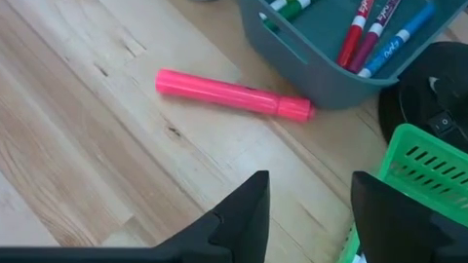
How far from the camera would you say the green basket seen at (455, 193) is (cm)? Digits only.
23.3
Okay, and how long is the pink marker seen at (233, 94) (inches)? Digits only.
4.7
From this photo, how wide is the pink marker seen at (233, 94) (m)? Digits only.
0.018
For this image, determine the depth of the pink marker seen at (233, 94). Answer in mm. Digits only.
236
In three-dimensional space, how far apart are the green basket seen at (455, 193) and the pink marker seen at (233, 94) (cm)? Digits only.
18.1
